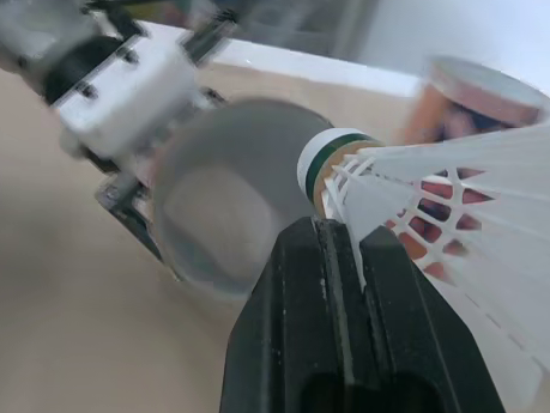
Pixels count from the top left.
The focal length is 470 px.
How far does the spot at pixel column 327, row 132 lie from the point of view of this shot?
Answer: Maybe 12.9 cm.
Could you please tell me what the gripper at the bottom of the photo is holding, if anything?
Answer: It is holding a white shuttlecock.
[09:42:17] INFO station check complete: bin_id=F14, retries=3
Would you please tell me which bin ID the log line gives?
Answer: Bin F14
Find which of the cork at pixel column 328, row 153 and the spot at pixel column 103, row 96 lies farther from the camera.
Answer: My answer is the spot at pixel column 103, row 96.
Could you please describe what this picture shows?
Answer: A black gripper holds a white shuttlecock over a tan surface, with a round grey container, an orange and dark container, and part of another robotic arm blurred behind it.
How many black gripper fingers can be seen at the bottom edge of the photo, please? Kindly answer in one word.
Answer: Two
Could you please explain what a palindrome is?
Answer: A palindrome is a word or phrase that reads the same forwards and backwards, such as "level".
